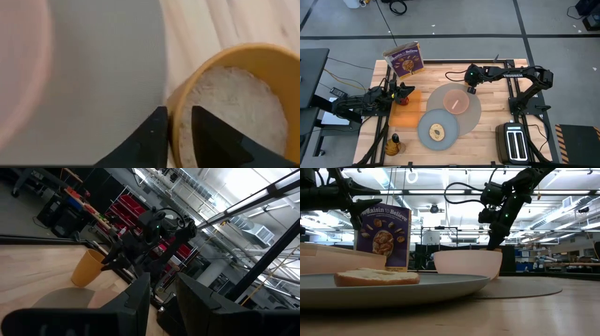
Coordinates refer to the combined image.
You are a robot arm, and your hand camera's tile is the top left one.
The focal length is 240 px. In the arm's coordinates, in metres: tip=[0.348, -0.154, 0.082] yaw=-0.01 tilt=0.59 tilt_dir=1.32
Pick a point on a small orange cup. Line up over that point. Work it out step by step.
Small orange cup: pixel (264, 116)
Going straight down, the gripper lands at: (182, 114)
Offset right in the image ≈ 0.048 m
Offset up in the image ≈ -0.001 m
Image right, in the arm's axes = (cos(yaw), sin(yaw)) = (cos(-0.01), sin(-0.01)) = (1.000, -0.010)
Image up, in the arm's axes = (-sin(yaw), cos(yaw)) = (0.010, 1.000)
Move = offset right × image right + offset up × image up = 0.048 × (1.000, -0.010) + (-0.001) × (0.010, 1.000) = (0.048, -0.001) m
Goal = tip + move = (0.348, -0.154) + (0.048, -0.001) = (0.396, -0.155) m
Distance to move = √(0.048² + (-0.001)²) = 0.048 m
Already lined up (within 0.02 m)? 0.048 ≥ 0.02, so no
